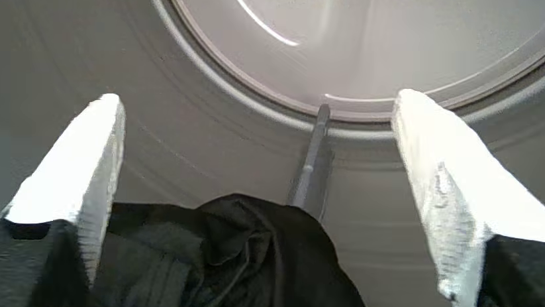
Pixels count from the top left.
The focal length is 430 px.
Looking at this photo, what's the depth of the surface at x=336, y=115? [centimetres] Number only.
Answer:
66.2
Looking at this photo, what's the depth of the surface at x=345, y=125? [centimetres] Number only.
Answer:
66.1
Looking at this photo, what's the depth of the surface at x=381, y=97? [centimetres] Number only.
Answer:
63.4
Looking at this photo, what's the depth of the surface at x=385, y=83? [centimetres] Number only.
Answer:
62.4
